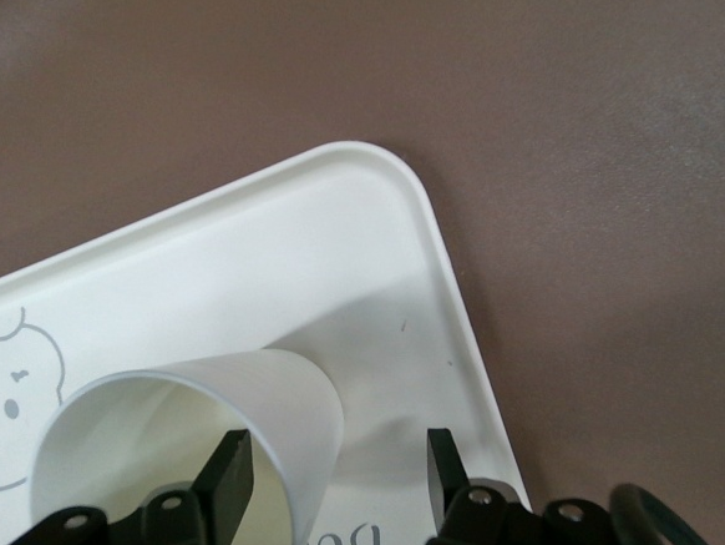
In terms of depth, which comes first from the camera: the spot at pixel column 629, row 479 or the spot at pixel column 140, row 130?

spot at pixel column 629, row 479

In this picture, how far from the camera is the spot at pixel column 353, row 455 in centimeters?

19.6

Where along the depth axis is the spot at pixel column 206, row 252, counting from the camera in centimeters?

20.6

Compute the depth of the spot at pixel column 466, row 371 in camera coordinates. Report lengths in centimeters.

18.4

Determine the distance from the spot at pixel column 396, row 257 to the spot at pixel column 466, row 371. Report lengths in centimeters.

5.1

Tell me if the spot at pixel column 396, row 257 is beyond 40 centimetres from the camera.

No.

